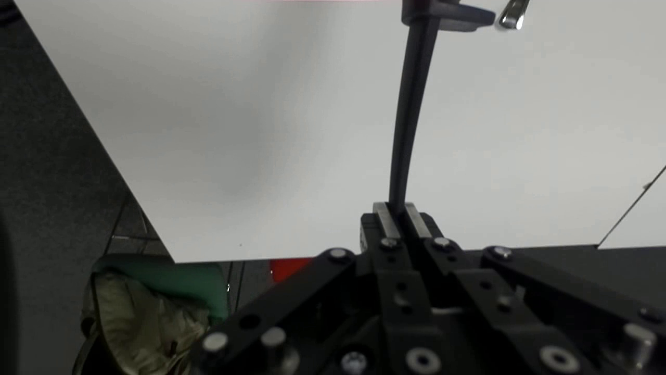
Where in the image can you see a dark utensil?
(411, 109)

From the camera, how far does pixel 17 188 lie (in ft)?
4.580

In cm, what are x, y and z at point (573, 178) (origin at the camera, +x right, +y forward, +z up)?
(35.1, 50.8, 1.2)

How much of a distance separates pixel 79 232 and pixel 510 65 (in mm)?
1803

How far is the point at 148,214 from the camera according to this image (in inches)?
21.24

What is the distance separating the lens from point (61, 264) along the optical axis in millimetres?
1740

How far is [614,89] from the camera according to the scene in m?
0.406

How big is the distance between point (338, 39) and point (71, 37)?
0.266 meters

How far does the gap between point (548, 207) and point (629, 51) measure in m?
0.246

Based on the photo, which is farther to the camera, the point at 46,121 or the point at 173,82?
the point at 46,121

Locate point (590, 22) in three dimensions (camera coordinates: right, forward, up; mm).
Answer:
(261, 353, 164)

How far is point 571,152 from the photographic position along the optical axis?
0.472 m

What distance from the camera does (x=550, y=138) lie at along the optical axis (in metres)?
0.454

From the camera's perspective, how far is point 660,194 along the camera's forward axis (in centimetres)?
53.6

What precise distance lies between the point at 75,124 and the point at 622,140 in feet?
4.773

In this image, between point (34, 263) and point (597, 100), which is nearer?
point (597, 100)

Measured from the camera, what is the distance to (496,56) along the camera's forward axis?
0.376 metres
